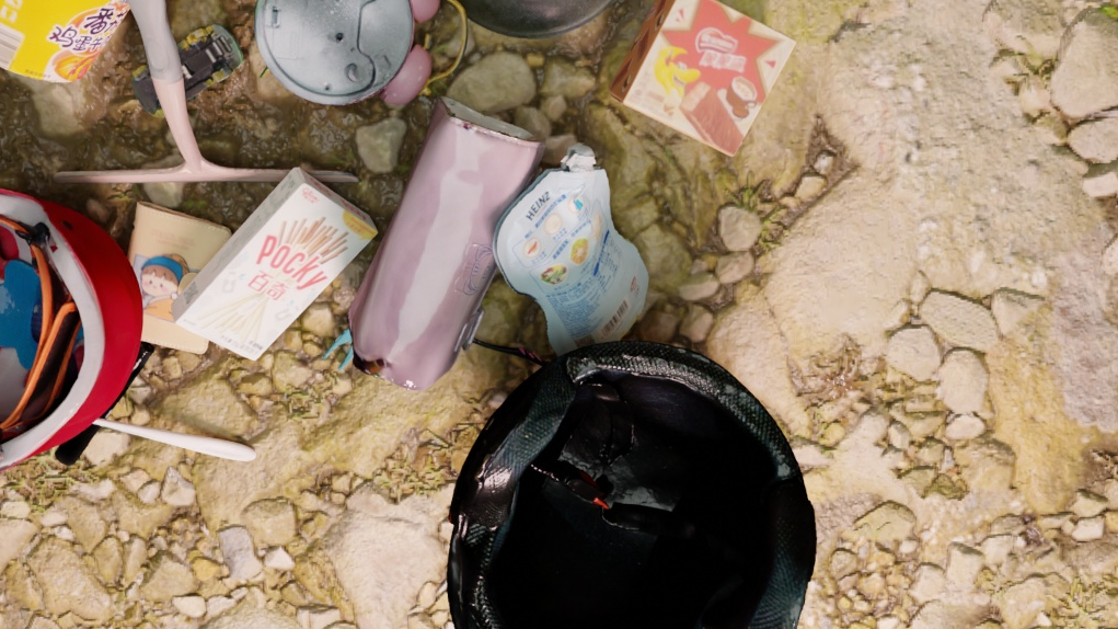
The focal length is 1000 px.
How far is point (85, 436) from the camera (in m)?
0.848
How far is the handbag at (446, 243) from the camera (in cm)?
74.9
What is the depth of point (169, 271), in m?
0.818
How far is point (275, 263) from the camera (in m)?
0.790
